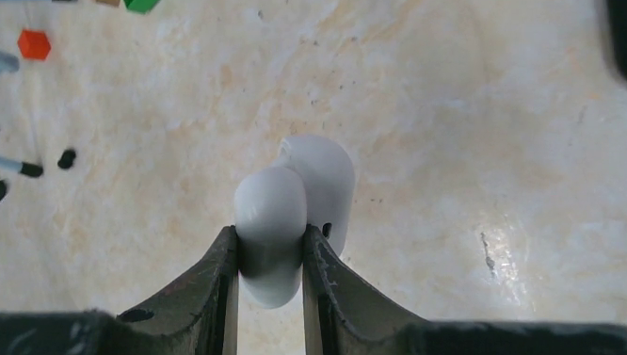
- Point (238,141) or point (508,56): which one is nearer the camera?
1. point (508,56)
2. point (238,141)
- 1
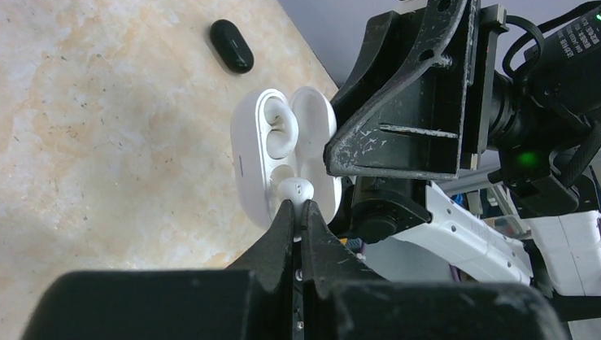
- Point (518,266) or point (189,137): which one is nearer the camera?
1. point (518,266)
2. point (189,137)
- 2
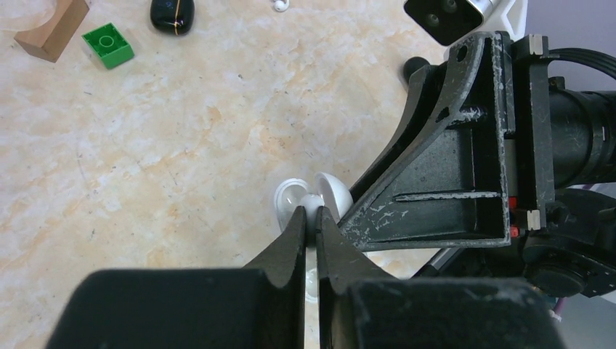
- Point (568,216) or point (170,161): which one is nearer the camera?
1. point (170,161)
2. point (568,216)
- 2
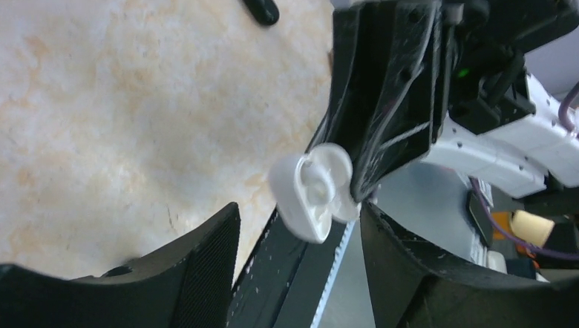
- Point (195,60) or point (555,61): which one is nearer the camera?
1. point (555,61)
2. point (195,60)
- 2
